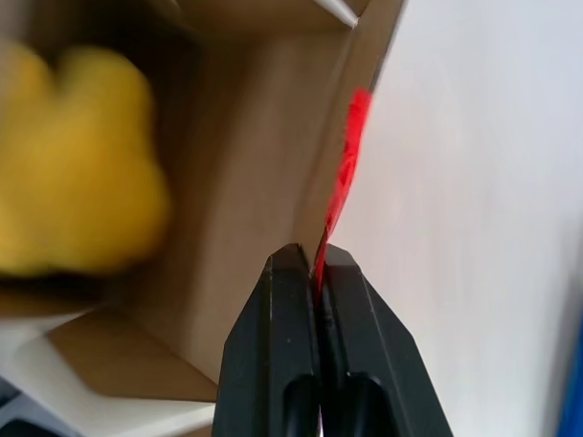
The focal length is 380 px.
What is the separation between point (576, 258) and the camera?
0.191 metres

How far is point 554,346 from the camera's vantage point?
0.620 feet

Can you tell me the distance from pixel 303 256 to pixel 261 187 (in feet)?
0.206

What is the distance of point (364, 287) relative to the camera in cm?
7.1

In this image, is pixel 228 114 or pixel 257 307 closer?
pixel 257 307

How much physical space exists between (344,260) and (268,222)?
61 mm

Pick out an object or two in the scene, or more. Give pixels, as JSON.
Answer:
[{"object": "red tape", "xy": [347, 175]}]

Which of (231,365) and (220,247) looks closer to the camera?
(231,365)

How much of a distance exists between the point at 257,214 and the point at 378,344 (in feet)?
0.277

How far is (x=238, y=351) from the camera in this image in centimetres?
6.1

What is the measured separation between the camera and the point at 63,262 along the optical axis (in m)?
0.122

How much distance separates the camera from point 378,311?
2.64 inches

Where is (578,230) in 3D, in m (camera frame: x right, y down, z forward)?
(0.147, 0.006, 0.192)

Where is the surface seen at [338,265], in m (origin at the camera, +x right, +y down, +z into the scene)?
(0.009, 0.009, 0.076)

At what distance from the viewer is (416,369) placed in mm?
60

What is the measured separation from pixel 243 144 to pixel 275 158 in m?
0.015

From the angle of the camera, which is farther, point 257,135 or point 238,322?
point 257,135

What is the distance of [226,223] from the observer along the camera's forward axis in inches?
5.59
